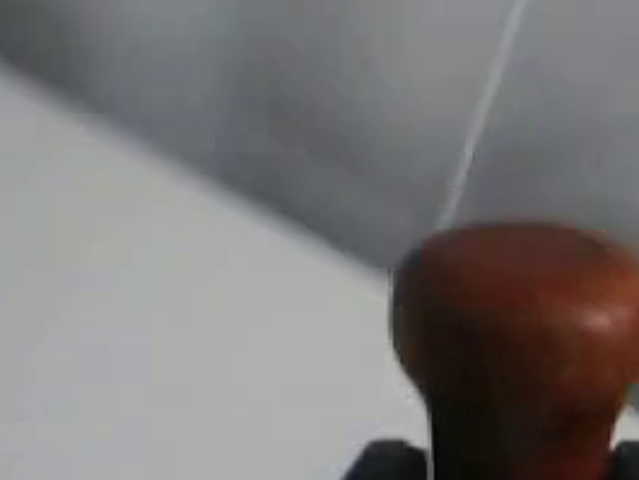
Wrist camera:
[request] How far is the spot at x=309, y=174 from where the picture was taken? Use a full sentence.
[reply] Seen from the camera, the spot at x=309, y=174 lies at a depth of 72.1 cm.
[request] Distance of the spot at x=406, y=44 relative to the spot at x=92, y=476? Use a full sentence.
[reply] The distance separating the spot at x=92, y=476 and the spot at x=406, y=44 is roughly 28.8 cm.
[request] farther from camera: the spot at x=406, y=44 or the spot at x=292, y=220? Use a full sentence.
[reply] For the spot at x=406, y=44 versus the spot at x=292, y=220, the deeper object is the spot at x=292, y=220.
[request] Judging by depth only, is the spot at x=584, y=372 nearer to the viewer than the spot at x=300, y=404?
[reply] yes
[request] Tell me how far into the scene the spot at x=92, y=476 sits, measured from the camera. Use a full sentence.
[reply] The z-distance from the camera to the spot at x=92, y=476 is 49.2 cm.
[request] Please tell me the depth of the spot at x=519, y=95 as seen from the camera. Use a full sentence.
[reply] Along the camera's viewing axis, the spot at x=519, y=95 is 62.8 cm out.
